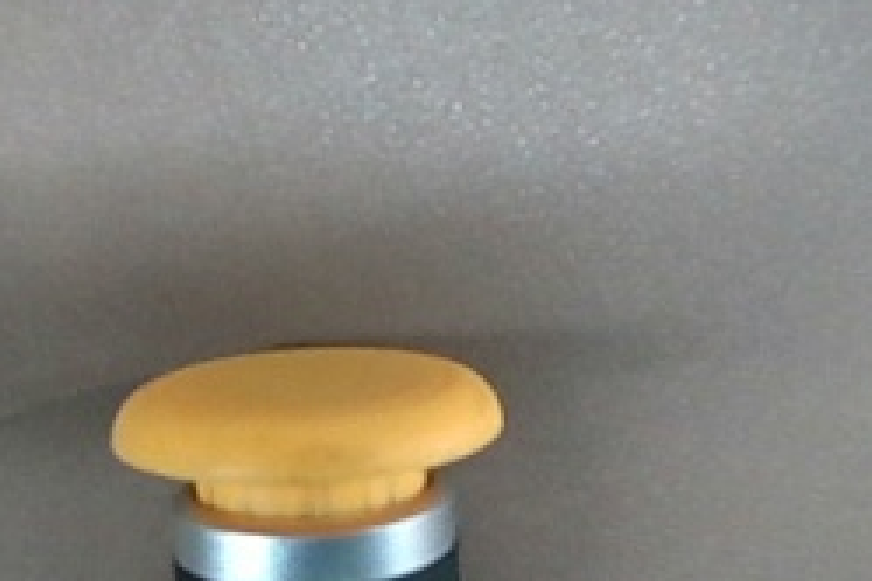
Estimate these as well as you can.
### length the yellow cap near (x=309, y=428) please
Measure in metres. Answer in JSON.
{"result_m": 0.040}

